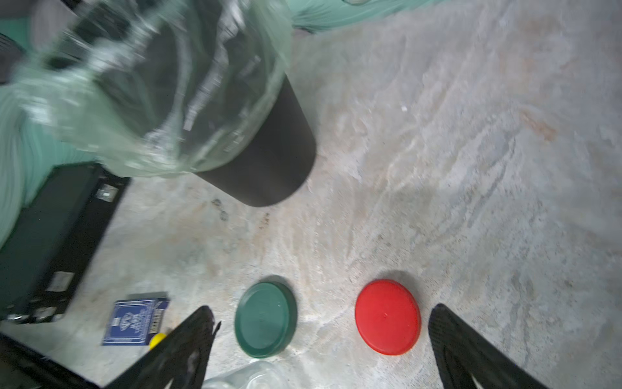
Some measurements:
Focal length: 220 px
Tell me how far into the scene the red lid at (387, 315) sits, measured from the camera. Roughly is fine. ~9 in
1 in wide hole, the red lid at (387, 315) pass or not
Answer yes or no. no
